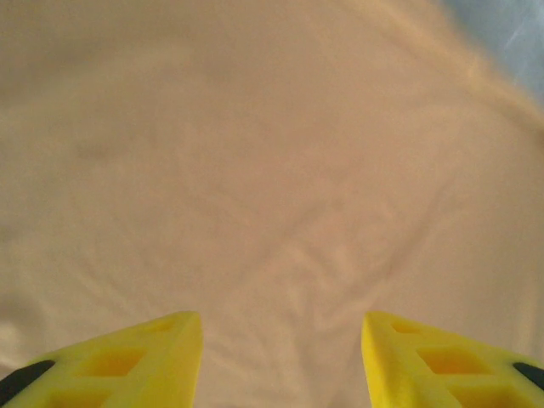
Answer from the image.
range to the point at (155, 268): 17.2 cm
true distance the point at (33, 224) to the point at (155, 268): 5.8 cm
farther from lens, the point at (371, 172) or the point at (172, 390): The point at (371, 172)
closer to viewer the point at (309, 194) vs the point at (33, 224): The point at (33, 224)
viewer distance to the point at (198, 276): 18.2 cm
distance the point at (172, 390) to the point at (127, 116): 13.2 cm
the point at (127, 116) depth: 16.1 cm
